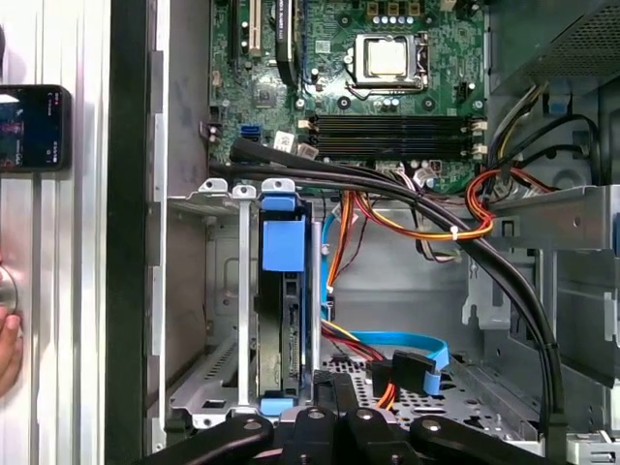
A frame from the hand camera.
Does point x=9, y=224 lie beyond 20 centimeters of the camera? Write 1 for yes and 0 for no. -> 1
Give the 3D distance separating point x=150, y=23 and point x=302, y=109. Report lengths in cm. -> 16.8 centimeters
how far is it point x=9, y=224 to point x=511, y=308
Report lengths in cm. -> 45.1 centimeters
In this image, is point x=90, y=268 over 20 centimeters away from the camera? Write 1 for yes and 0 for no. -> 1
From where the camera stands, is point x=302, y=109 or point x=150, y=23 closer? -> Point x=150, y=23
